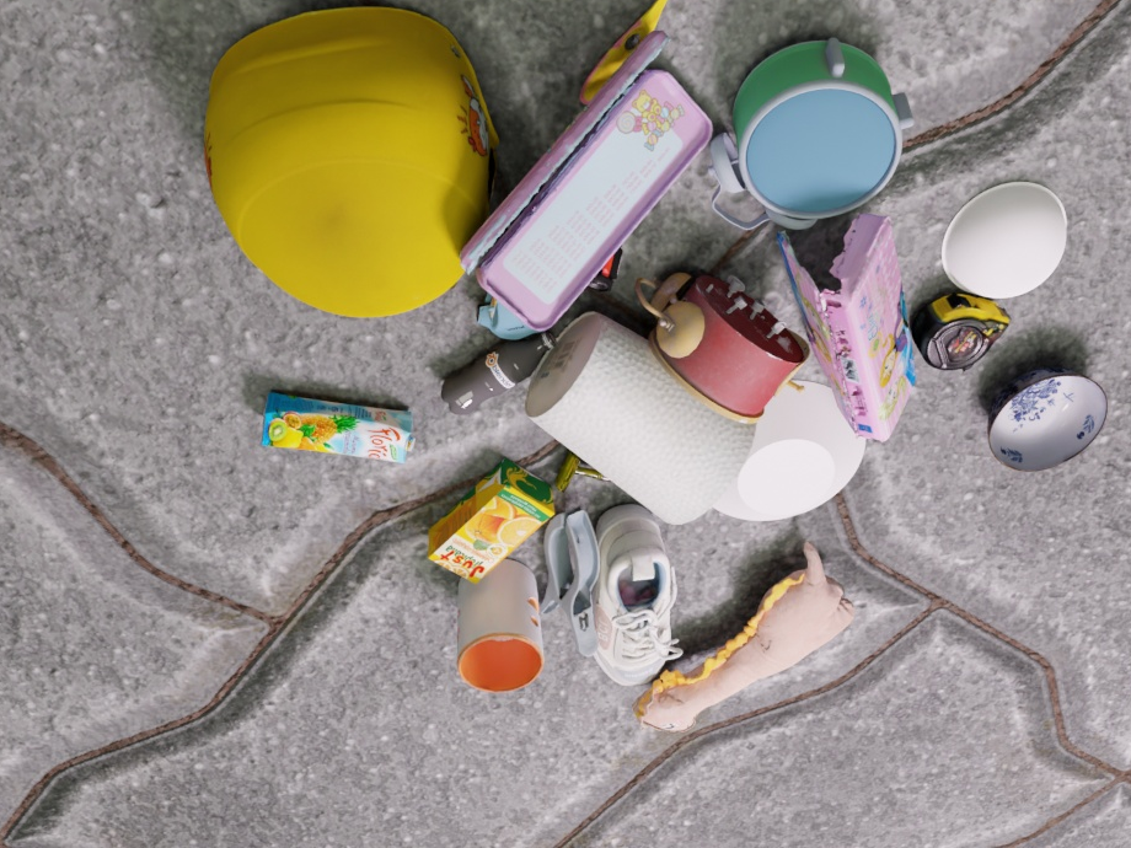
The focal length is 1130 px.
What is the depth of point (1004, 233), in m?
0.941
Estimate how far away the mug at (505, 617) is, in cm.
110.9
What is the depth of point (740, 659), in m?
1.157
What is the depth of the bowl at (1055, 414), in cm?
107.0
